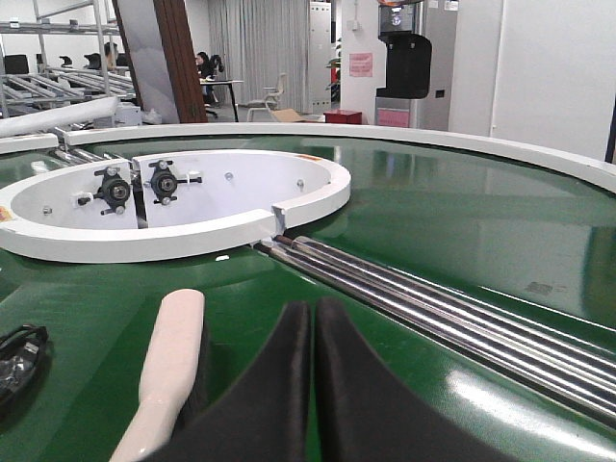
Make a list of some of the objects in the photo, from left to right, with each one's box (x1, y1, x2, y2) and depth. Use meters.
white curved frame: [0, 151, 350, 263]; 0.629 m
black cable bundle: [0, 324, 48, 412]; 0.409 m
black metal valve: [93, 167, 131, 215]; 1.023 m
white plastic handle: [110, 289, 205, 462]; 0.317 m
metal rod: [268, 246, 616, 426]; 0.364 m
metal rod: [291, 237, 616, 391]; 0.454 m

